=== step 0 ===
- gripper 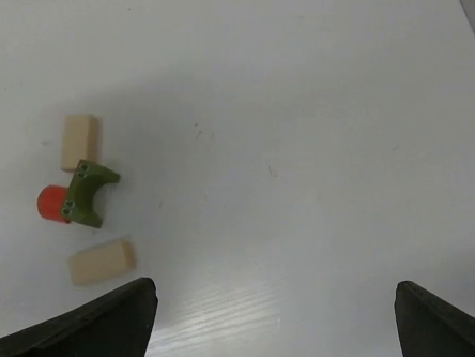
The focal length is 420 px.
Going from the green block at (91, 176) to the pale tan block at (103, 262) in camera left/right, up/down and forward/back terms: 11 mm right, 83 mm down and 1 mm forward.
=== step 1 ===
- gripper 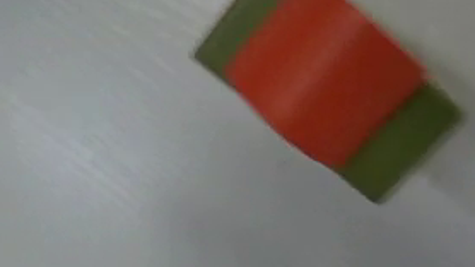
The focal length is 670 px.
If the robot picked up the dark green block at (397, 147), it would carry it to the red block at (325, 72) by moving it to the left in the frame.
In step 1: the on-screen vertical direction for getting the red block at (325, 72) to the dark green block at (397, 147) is down
